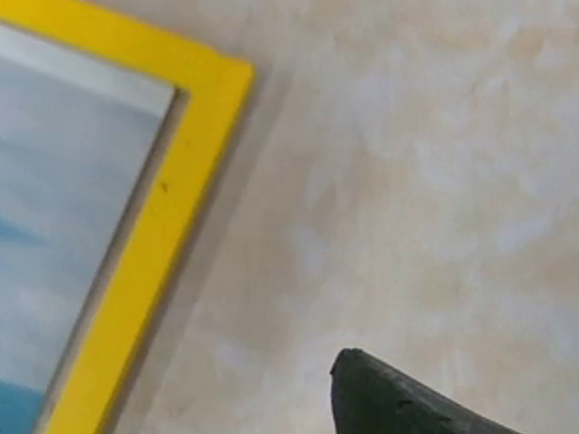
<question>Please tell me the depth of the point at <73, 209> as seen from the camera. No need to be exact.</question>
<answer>Measured from the camera, the point at <73, 209> is 14 in away.</answer>
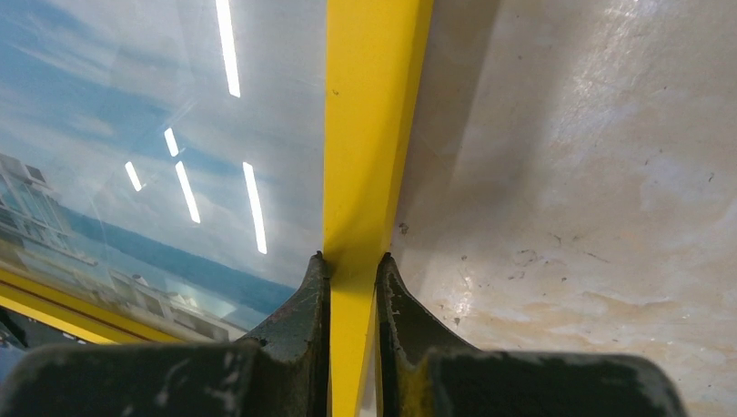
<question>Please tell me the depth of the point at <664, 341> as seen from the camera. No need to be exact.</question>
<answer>Measured from the camera, the point at <664, 341> is 6 in away.</answer>
